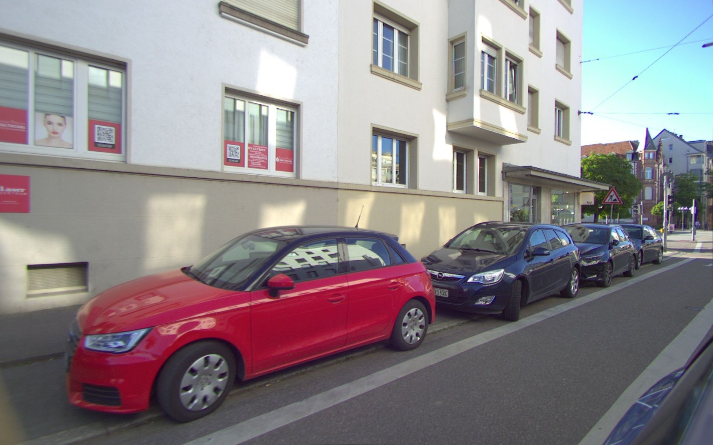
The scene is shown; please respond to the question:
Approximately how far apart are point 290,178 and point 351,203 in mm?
1848

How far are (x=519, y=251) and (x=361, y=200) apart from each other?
4.25 m

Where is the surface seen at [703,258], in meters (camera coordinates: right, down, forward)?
(14.36, 1.60, 15.07)

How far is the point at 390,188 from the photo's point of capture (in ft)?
32.7

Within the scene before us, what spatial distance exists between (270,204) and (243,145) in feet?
4.26

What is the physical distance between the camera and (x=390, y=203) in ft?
33.0

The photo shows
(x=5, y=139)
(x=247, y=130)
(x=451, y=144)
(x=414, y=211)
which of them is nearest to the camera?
(x=5, y=139)

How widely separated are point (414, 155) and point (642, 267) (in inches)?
342

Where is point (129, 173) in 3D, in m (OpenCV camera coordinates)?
(-3.63, -0.70, 6.02)

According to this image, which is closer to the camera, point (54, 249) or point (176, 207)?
point (54, 249)

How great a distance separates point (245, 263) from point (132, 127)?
4120 mm

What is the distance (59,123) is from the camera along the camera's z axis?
5638 millimetres

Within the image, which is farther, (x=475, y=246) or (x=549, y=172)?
(x=549, y=172)

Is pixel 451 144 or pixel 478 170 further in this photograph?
pixel 478 170

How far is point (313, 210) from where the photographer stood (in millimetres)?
8386

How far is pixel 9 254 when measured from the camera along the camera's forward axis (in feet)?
16.7

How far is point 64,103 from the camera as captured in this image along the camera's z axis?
231 inches

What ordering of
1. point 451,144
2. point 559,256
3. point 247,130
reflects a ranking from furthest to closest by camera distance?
point 451,144
point 247,130
point 559,256

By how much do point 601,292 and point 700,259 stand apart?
11.3m

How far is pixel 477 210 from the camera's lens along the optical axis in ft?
42.0

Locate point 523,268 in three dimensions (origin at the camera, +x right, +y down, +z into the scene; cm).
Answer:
(269, 76, 577)

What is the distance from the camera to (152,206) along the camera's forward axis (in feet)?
20.5

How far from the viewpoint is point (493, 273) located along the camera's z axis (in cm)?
561
